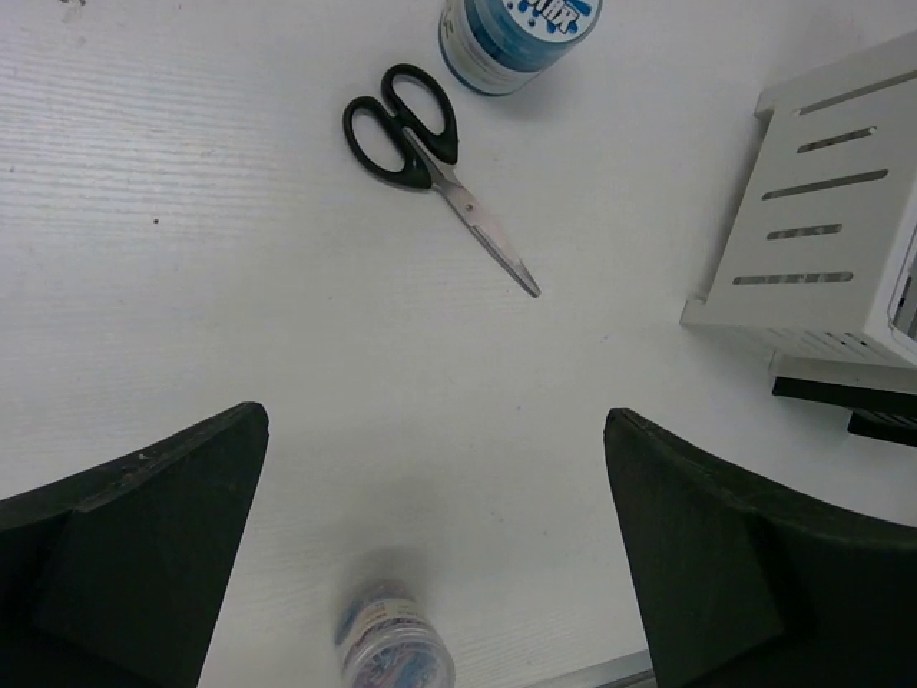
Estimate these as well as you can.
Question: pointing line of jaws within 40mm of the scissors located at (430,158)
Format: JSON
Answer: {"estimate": false}

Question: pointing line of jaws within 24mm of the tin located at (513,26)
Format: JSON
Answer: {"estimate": false}

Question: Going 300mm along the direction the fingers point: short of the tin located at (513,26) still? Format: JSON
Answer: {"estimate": false}

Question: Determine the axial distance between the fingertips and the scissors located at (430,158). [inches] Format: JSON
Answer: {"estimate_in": 8.2}

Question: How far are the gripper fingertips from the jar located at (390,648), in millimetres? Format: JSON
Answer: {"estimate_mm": 198}

